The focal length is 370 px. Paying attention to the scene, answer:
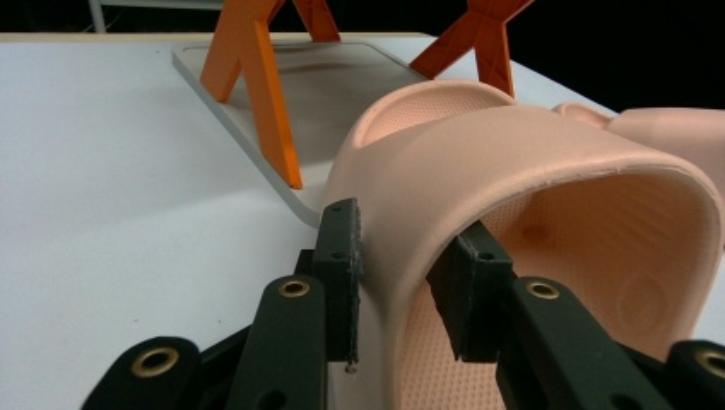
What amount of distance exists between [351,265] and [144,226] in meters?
0.157

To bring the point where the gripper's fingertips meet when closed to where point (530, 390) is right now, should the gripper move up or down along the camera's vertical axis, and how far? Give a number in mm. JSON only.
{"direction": "down", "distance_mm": 23}

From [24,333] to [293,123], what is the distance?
19.0cm

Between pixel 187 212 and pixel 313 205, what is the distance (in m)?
0.068

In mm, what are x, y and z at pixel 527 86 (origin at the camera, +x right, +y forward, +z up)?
(227, 508, 164)

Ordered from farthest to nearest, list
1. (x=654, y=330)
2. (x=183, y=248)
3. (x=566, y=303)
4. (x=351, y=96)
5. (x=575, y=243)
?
(x=351, y=96)
(x=183, y=248)
(x=575, y=243)
(x=654, y=330)
(x=566, y=303)

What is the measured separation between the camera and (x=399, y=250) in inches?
3.20

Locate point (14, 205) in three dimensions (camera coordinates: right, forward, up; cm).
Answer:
(-16.9, 17.9, 0.0)

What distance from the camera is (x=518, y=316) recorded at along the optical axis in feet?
0.208

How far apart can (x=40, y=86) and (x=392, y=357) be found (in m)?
0.319

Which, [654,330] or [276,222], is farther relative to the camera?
[276,222]

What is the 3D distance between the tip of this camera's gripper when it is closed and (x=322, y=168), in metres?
0.135

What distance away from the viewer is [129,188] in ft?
0.667

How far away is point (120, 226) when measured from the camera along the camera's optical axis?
0.183m

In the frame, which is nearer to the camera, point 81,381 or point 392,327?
point 392,327

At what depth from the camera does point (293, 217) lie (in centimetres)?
21.4

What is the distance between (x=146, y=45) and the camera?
35.0 cm

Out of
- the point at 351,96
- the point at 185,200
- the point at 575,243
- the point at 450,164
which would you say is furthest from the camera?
the point at 351,96

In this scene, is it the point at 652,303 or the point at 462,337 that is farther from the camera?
the point at 652,303

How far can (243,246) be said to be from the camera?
0.624ft

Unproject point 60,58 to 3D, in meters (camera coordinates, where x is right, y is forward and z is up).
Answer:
(-0.243, 0.296, 0.118)

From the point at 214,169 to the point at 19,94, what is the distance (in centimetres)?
14.8

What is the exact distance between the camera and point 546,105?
46.2 cm

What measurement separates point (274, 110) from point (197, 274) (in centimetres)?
9.5

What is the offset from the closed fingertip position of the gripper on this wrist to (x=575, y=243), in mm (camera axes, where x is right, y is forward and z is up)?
(76, 34, -8)

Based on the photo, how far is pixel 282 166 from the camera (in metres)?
0.215

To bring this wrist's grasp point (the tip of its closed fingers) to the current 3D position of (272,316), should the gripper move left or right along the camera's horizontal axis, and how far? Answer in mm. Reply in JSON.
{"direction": "left", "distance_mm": 24}
